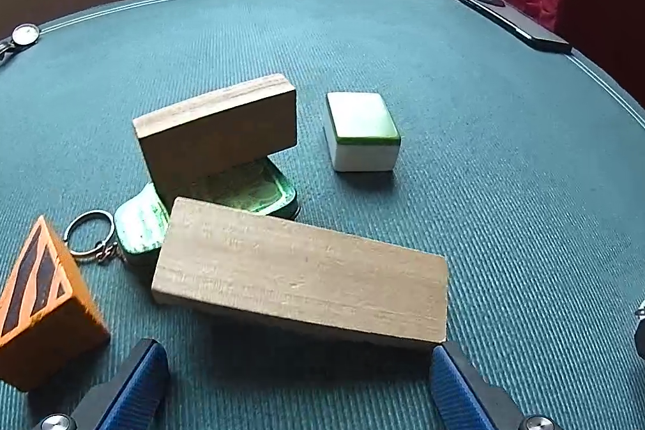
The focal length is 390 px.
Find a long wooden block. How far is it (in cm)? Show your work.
Pixel: (301, 280)
Opposite edges: (294, 331), (317, 227)
Size in the image = √((317 − 294)² + (331 − 227)²) = 107 px
Actual size ≈ 3.2 cm
Depth = focal length × actual size ÷ size in the image = 390 × 3.2 ÷ 107 = 11.7 cm
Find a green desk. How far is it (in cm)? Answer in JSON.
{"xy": [550, 200], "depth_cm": 17.2}
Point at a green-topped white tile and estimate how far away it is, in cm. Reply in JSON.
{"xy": [363, 130], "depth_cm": 16.5}
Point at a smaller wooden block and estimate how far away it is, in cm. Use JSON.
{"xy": [218, 137], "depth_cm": 13.4}
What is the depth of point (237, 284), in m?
0.108
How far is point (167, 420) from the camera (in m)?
0.109
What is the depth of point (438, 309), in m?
0.115
